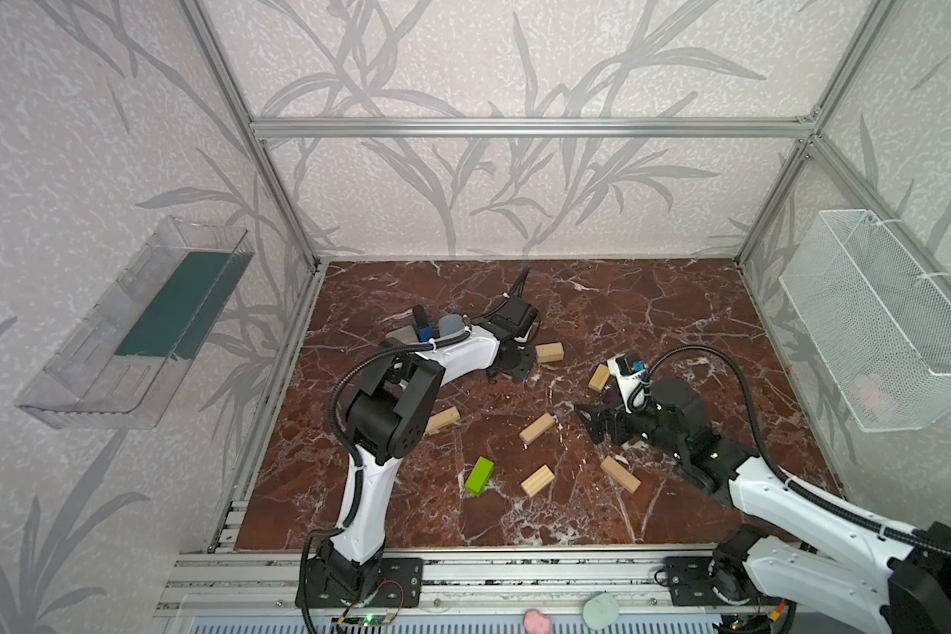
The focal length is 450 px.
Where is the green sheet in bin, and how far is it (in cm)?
(183, 311), 65.1 cm
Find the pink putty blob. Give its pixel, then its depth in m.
(535, 623), 0.696 m
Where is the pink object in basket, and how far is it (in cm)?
(868, 389), 76.7 cm
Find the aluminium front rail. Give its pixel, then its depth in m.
(231, 580), 0.765 m
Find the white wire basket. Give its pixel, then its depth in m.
(881, 357), 0.803 m
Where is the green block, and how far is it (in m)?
(481, 472), 0.854 m
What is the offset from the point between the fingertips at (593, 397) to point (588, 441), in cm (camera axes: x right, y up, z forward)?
0.4, -10.4, 7.6
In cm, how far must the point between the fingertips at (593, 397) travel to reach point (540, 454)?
16.9
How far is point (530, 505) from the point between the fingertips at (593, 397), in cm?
23.2
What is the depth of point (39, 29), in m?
0.554
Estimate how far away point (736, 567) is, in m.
0.653
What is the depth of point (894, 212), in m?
0.799
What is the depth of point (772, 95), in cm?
94.5
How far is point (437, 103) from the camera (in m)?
0.945
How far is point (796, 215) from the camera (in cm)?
107.1
